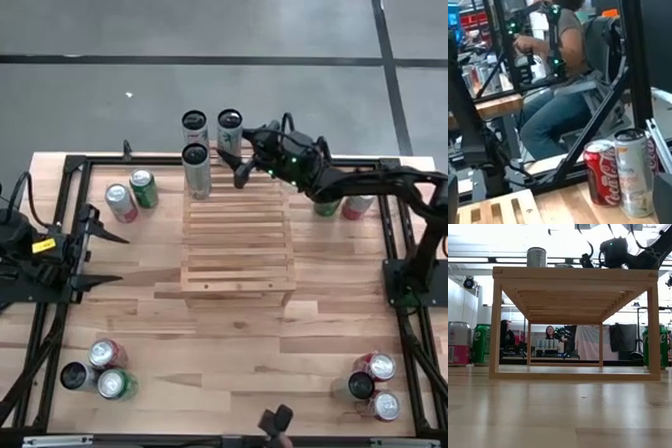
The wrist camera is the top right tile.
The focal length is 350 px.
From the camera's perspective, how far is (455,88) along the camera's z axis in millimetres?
658

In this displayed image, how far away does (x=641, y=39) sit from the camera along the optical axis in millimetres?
752

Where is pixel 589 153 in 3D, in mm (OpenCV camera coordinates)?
(55, 82, 683)

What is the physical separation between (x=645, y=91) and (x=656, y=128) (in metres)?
0.088

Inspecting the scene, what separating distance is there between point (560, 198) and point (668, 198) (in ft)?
2.259

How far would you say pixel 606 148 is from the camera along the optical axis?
67.5 centimetres

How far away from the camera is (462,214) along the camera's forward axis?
43.9 cm

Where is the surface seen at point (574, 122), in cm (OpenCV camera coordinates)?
(7.9, 6.1, 194.6)

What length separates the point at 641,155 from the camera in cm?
62.1

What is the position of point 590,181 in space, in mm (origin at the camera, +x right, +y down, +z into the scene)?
(59, 141, 704)

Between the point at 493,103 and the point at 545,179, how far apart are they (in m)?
1.131

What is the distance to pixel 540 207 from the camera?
2.450 ft

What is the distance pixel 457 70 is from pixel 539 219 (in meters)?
0.365

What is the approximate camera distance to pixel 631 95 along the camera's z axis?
793 millimetres

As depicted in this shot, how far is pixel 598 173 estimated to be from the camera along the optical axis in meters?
0.678

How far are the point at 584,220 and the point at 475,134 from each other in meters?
0.282

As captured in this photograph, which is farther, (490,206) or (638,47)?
(638,47)

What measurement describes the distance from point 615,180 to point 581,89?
1.254 m

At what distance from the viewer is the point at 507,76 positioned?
2.142m
